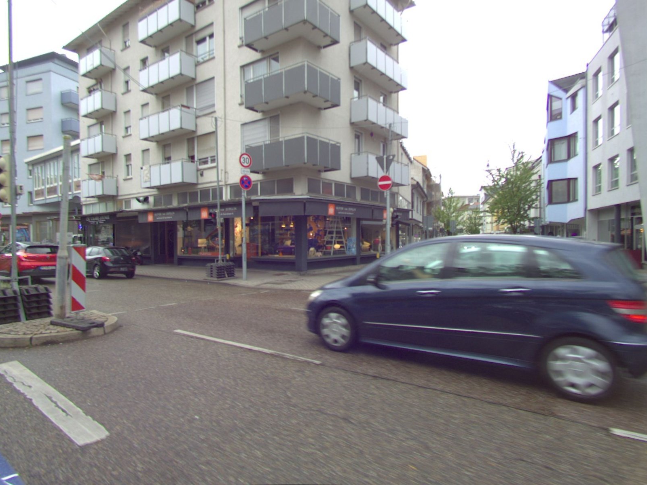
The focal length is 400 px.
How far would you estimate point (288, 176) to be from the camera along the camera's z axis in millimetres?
18002

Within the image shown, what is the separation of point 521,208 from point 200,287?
115 ft

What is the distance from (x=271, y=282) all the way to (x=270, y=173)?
5526 millimetres

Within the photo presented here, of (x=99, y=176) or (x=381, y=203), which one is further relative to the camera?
(x=99, y=176)

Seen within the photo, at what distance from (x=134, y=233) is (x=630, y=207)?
29.7 meters

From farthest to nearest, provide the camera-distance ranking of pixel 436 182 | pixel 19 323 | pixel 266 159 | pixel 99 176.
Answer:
pixel 436 182
pixel 99 176
pixel 266 159
pixel 19 323

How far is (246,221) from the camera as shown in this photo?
877 inches

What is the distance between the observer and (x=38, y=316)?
7034 mm

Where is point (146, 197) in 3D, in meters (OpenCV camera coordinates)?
(-11.17, -2.77, 24.74)

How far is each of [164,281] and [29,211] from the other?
32731 millimetres

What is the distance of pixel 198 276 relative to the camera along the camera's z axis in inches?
717

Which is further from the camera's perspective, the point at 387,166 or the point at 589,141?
the point at 589,141

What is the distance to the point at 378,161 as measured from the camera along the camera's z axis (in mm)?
21261

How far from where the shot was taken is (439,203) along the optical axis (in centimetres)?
5085

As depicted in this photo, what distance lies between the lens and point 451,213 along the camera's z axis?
143 ft

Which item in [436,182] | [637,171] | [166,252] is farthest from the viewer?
[436,182]

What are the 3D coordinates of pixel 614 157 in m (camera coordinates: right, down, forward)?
(17.22, -4.94, 25.19)

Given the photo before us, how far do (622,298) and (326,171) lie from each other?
15546 millimetres

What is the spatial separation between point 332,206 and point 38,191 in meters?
33.0

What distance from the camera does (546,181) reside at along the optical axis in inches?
1460

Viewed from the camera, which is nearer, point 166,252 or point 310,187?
point 310,187

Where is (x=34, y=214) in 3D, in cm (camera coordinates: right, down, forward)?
(-2720, -255, 3627)

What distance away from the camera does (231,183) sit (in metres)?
20.2
